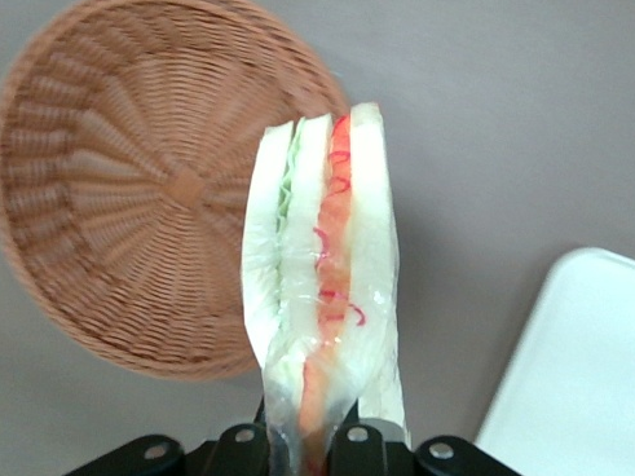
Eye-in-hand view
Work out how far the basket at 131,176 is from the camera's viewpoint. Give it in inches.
Maybe 16.7 in.

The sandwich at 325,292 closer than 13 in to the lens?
Yes.

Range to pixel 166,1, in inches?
Close to 13.8 in.

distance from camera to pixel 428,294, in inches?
Pixel 428,294 sits about 16.3 in away.

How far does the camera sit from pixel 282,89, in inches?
Around 15.2 in.

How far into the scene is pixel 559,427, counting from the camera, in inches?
I'd estimate 16.3 in.

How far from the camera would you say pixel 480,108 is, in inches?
Around 15.0 in.

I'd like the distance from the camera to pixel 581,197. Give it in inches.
I'd say 14.9 in.

